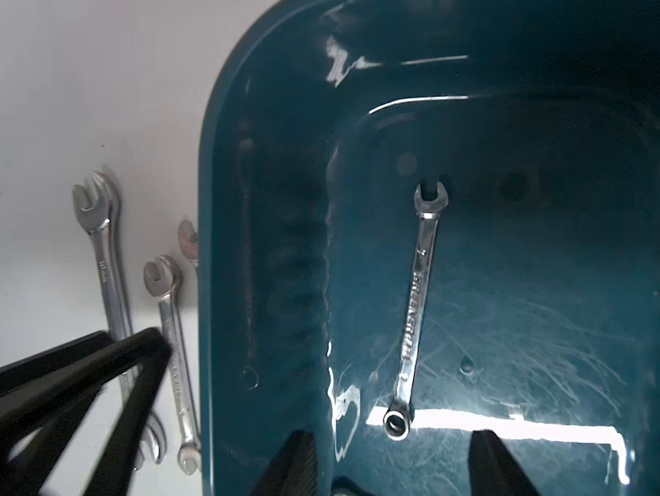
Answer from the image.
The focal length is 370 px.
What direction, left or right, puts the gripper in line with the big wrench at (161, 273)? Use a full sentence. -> To reach the big wrench at (161, 273), the hand has to go left.
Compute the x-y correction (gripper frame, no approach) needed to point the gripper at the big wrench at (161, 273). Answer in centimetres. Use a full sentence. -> To center the big wrench at (161, 273) on the tool axis, the gripper moves 13.4 centimetres left and 2.7 centimetres down.
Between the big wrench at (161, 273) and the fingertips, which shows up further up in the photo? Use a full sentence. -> In the photo, the big wrench at (161, 273) appears further up.
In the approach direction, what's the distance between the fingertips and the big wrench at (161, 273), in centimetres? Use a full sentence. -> In the pointing direction, the distance still to close between the jaws and the big wrench at (161, 273) is 12.2 centimetres.
